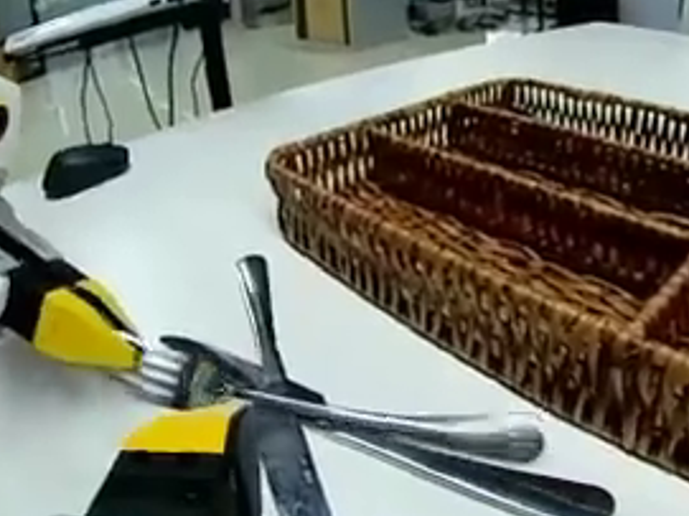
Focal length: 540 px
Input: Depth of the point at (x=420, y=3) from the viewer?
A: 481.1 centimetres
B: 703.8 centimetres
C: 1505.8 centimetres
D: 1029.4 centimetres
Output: A
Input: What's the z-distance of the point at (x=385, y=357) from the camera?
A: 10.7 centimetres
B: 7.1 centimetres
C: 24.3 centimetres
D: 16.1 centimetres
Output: C
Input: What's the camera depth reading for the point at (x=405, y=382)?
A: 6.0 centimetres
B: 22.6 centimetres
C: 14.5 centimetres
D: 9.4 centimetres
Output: B
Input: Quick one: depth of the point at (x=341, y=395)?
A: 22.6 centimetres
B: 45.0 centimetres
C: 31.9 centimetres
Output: A
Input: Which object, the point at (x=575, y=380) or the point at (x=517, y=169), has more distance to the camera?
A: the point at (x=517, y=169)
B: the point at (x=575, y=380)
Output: A
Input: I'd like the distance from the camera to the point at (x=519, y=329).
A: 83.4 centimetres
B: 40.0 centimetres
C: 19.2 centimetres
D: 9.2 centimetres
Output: C
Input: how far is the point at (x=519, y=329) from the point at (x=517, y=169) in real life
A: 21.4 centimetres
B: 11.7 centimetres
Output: A
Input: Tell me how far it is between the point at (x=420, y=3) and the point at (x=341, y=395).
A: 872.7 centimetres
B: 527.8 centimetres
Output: B
